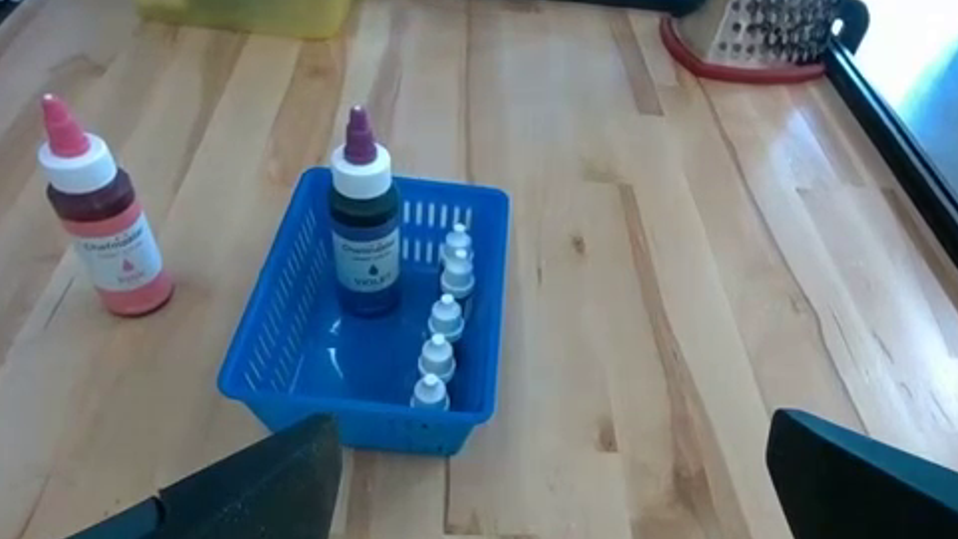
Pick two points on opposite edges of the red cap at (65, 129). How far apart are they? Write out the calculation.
Real size ≈ 2.3 cm
Edges: (60, 99), (71, 156)
Size in the image = √((71 − 60)² + (156 − 99)²) = 58 px
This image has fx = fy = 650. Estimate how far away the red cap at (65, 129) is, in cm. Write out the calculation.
Depth = focal length × real size ÷ size in the image = 650 × 2.3 ÷ 58 = 25.8 cm
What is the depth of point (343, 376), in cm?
33.8
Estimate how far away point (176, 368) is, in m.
0.331
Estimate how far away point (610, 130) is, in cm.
52.0
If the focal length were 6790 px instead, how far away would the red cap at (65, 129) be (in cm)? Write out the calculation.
Depth = focal length × real size ÷ size in the image = 6790 × 2.3 ÷ 58 = 269.3 cm
